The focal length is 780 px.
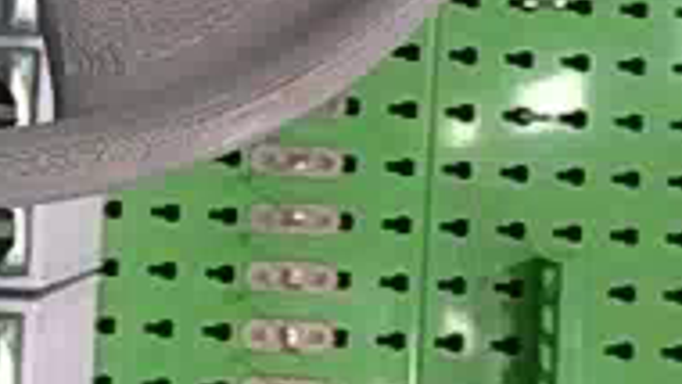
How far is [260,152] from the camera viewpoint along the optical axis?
25.97 inches

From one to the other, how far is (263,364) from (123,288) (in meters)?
0.135

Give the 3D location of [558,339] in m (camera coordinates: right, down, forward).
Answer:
(0.167, 0.113, 0.605)

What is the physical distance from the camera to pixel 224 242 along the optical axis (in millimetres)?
661

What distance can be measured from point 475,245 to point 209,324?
23.6 cm

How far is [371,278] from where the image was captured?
2.179ft

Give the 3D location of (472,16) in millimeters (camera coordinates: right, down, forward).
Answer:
(113, -152, 666)

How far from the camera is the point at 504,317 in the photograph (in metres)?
0.668

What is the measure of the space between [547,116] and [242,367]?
1.112 ft

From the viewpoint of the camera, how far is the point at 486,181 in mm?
668

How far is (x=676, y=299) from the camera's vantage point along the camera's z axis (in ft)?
2.222

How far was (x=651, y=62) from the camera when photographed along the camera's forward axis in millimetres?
672

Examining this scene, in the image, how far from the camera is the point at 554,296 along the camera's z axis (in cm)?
61.6

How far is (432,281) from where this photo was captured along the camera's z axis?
2.187ft

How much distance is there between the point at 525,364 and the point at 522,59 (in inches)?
10.31

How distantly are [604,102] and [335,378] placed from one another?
33.1 cm

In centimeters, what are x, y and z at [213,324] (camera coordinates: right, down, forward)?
(-10.8, 11.3, 66.1)

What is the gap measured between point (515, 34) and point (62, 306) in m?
0.429
